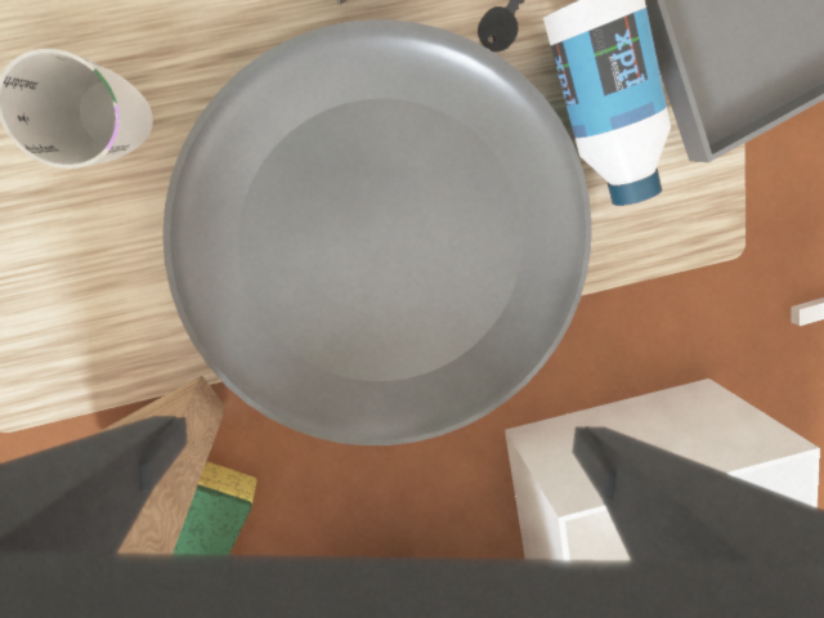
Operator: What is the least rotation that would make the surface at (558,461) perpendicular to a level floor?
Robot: 0 deg
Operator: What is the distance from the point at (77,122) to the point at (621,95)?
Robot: 29.7 cm
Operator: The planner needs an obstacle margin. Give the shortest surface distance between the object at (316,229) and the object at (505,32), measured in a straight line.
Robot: 1.9 cm
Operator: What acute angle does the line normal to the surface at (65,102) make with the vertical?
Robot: 82 deg
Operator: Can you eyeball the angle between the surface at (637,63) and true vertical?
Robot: 79 deg
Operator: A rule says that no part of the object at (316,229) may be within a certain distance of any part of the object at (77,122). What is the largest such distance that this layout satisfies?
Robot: 1.9 cm
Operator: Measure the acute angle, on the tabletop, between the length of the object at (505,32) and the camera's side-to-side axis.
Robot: 53 deg
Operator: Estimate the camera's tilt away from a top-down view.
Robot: 19 deg
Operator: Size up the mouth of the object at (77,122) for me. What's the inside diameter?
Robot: 4.6 cm
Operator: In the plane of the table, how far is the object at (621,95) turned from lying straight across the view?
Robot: 69 deg
